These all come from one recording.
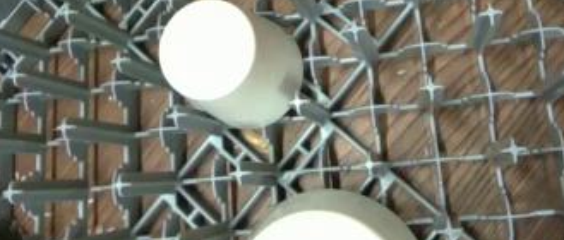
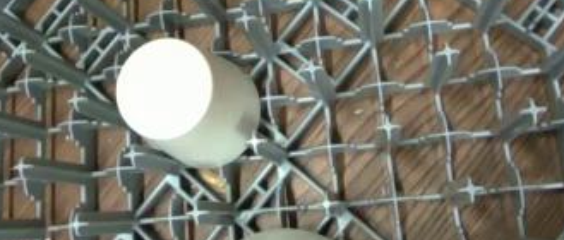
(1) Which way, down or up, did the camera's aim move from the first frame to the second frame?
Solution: Up
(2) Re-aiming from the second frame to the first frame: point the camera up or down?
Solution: Down
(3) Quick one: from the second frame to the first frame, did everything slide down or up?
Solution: Up
